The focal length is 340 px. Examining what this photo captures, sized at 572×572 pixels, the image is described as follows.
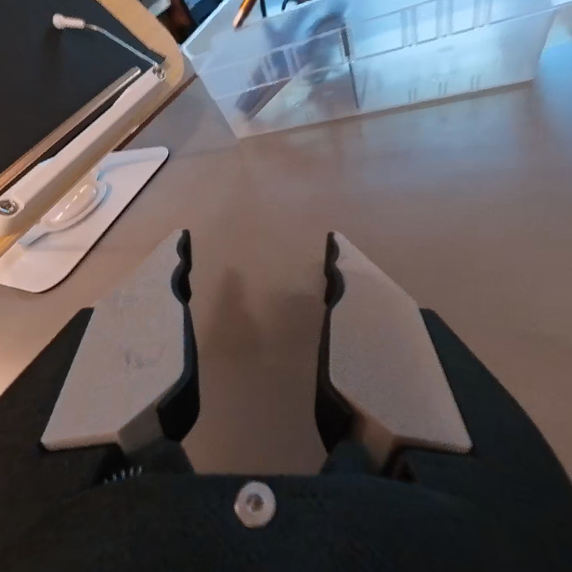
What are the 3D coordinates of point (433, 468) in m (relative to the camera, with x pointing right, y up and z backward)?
(0.024, -0.030, -0.062)

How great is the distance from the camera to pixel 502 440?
67 mm

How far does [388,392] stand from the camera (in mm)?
74

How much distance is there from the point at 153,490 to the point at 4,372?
0.957 ft

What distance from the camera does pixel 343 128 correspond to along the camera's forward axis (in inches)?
12.56

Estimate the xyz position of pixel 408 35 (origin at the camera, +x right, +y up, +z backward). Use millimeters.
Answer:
(92, 193, -259)

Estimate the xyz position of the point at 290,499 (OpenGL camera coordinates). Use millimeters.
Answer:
(0, -31, -53)

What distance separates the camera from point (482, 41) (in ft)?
0.837

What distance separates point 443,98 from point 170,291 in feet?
1.015

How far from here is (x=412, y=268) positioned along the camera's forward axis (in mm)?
206

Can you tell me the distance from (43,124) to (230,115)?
0.566 ft

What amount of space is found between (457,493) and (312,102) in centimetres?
33.7

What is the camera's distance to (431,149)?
0.865ft

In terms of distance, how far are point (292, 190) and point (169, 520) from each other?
0.264m

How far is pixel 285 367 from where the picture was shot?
193 millimetres

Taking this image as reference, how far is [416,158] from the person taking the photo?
0.262 metres

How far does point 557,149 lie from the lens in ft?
0.746
